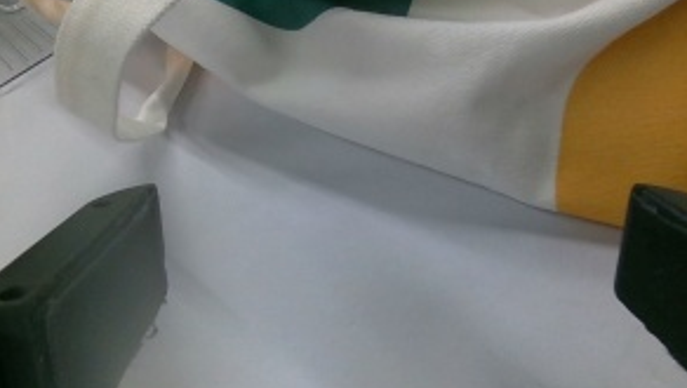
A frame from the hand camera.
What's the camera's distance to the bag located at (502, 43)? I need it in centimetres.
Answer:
13.4 centimetres
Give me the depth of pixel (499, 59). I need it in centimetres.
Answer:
13.6 centimetres
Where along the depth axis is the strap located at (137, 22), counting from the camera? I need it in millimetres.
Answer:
130 millimetres
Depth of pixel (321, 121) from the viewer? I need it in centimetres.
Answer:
18.0 centimetres
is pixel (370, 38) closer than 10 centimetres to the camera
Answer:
no
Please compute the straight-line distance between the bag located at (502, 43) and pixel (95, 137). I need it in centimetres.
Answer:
19.9 centimetres
